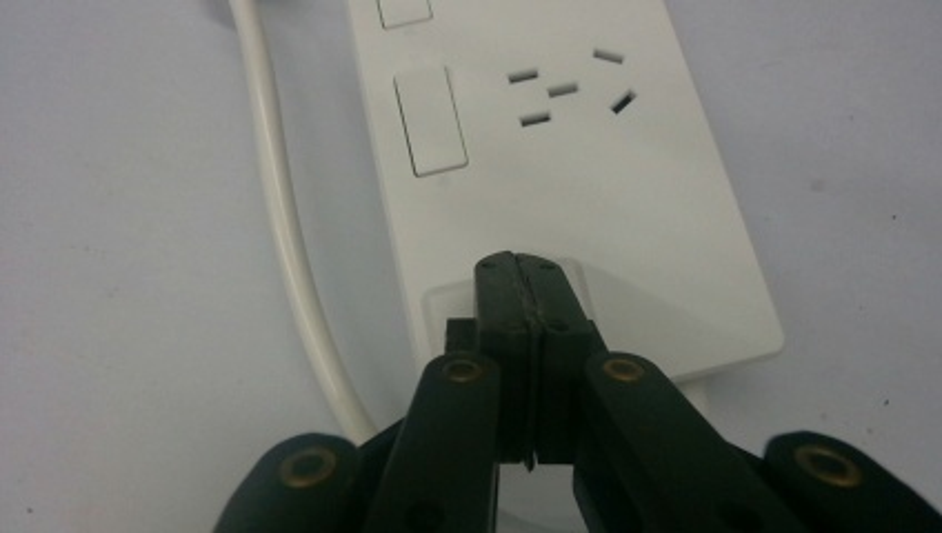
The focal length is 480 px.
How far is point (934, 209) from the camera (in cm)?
13.8
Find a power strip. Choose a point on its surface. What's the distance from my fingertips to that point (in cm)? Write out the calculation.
Where the fingertips would meet: pixel (508, 294), depth ≈ 11.2 cm
Power strip: pixel (547, 156), depth ≈ 11.9 cm
Forward = object depth − fingertip depth = 11.9 − 11.2 = 0.7 cm
Right of the fingertips ≈ 1.0 cm
Down from the fingertips ≈ -3.4 cm
Distance = √(forward² + right² + down²) = √(0.7² + 1.0² + (-3.4)²) = 3.6 cm
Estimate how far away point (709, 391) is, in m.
0.130
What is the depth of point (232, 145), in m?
0.151
